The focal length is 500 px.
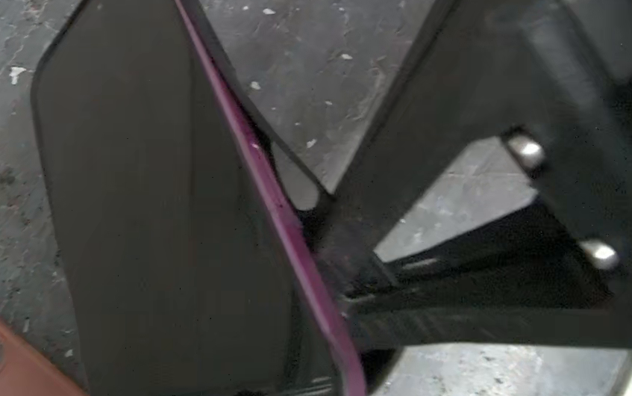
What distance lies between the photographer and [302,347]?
0.11 metres

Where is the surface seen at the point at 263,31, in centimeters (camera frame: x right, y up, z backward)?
(-3.5, 9.7, -30.6)

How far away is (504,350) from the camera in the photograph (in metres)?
0.27

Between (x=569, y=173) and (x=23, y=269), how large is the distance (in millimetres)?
254

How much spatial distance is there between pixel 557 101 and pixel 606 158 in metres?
0.01

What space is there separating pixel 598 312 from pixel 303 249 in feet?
0.19

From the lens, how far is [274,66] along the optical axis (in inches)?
11.78

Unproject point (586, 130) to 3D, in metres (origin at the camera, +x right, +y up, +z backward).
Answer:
(0.039, 0.009, -0.077)

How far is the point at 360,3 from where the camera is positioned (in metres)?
0.32

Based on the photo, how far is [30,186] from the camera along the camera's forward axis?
259 millimetres

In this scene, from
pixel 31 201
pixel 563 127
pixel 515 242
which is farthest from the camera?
pixel 31 201

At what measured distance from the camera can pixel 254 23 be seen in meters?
0.31

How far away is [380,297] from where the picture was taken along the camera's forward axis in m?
0.12

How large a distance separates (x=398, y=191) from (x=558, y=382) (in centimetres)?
21.5

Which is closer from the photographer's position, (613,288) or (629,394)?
(613,288)

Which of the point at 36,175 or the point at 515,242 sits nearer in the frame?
the point at 515,242

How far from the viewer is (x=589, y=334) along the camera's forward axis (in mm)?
97
